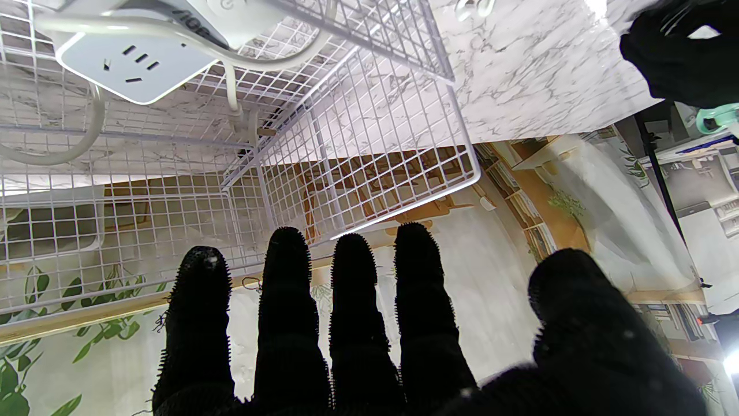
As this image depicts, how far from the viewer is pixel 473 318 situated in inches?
30.34

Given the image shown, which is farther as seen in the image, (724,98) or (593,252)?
(593,252)

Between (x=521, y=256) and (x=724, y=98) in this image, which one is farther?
(x=521, y=256)

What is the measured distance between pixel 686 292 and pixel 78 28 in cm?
163.4

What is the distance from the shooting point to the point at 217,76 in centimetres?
27.3

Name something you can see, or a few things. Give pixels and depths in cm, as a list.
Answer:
- white power strip (144,52): 15.4 cm

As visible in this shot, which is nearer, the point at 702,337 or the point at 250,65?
the point at 250,65

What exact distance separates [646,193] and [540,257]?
567 mm

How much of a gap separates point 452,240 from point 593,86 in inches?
18.20

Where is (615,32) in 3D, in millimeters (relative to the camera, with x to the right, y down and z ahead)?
(304, -214, 372)

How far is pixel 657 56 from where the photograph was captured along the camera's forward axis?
0.320 meters

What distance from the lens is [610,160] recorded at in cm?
116.8

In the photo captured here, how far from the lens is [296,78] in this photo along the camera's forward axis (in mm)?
311

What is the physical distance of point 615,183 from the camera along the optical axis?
1.149 metres

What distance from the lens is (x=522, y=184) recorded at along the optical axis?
108.5 cm

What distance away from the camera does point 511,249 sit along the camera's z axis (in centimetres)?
91.6

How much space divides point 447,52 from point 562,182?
107.6cm

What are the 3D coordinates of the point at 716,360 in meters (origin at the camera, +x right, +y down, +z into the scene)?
(1.210, 0.509, 1.044)
